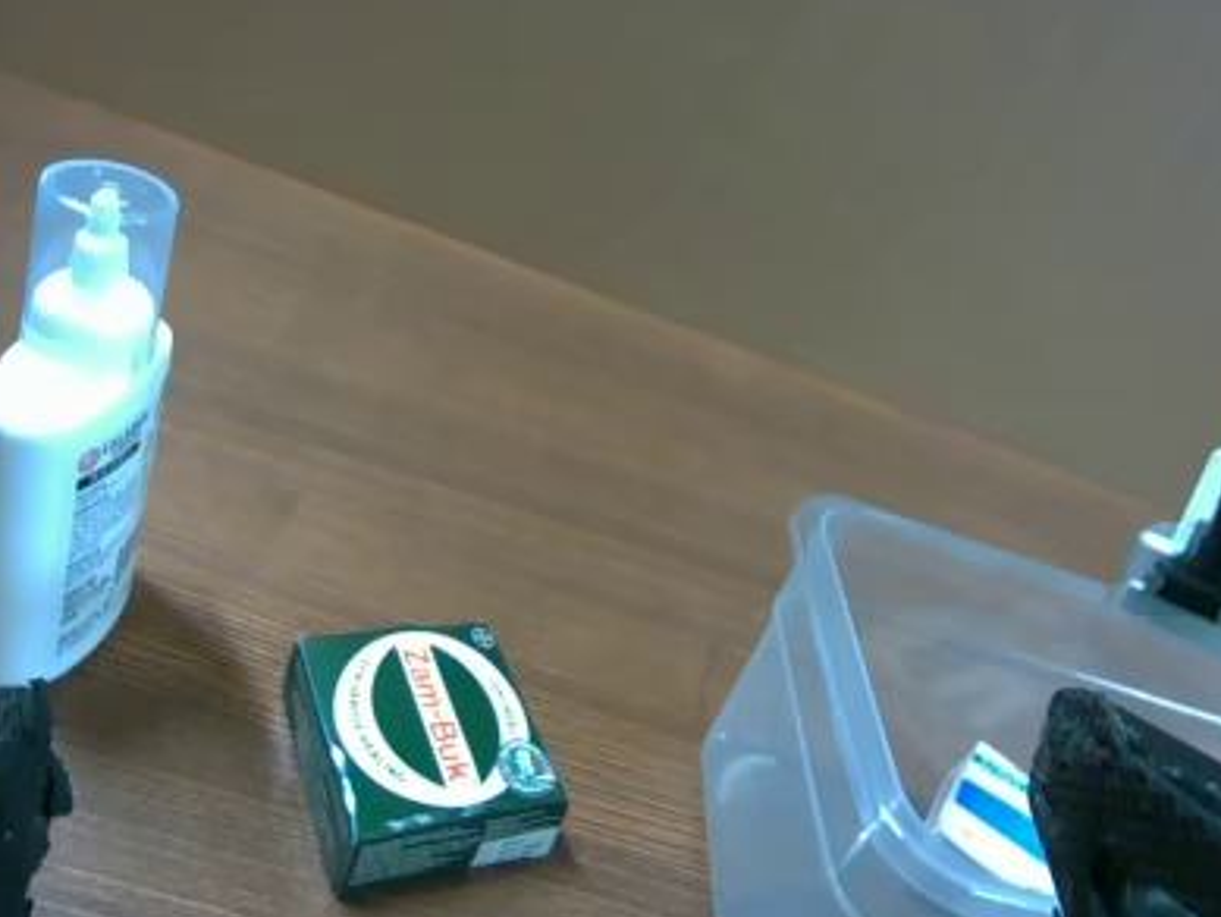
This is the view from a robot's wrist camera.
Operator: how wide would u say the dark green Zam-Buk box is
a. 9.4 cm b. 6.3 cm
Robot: b
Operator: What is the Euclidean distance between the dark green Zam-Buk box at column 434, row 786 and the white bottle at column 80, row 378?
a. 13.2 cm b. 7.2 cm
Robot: a
